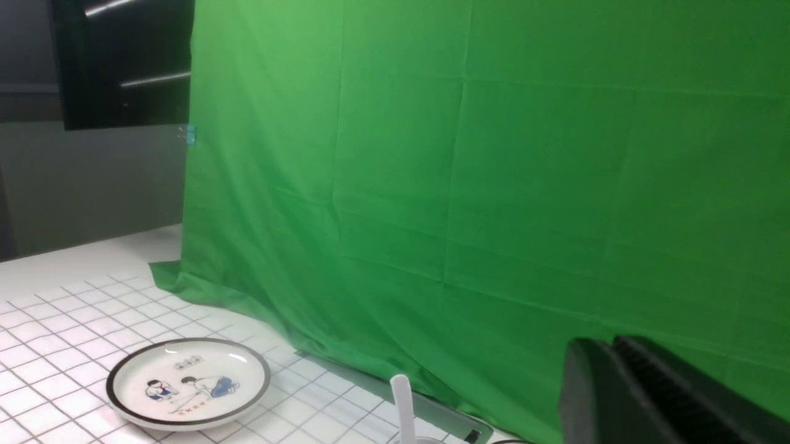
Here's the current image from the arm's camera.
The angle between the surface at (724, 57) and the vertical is 1 degree.
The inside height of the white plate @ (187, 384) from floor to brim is 1.6 centimetres.
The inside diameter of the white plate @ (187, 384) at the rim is 17.7 centimetres.
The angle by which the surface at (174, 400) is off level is 1 degree.
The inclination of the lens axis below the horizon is 17 degrees.
